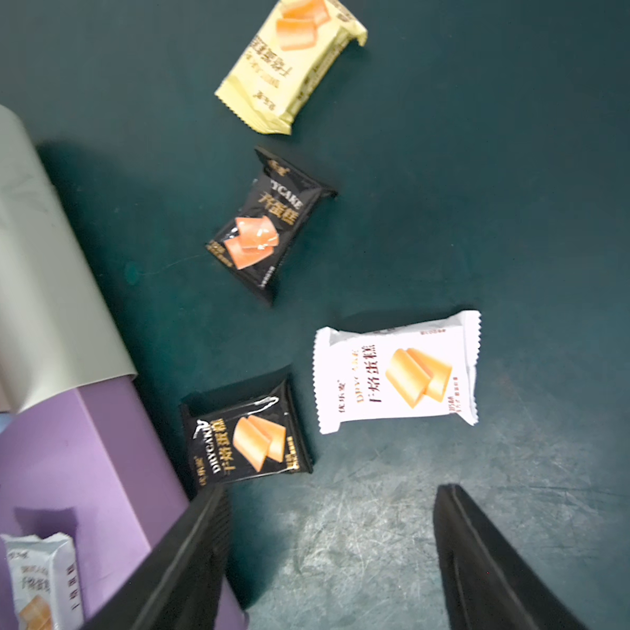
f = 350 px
If the yellow packet near (288, 65) is handed over to where the white packet near (396, 372) sits, which way does it travel in the image, right or left?
=> right
After an up-down flip of the picture, where would the yellow packet near (288, 65) sit relative to the white packet near (396, 372): left or right?
=> left
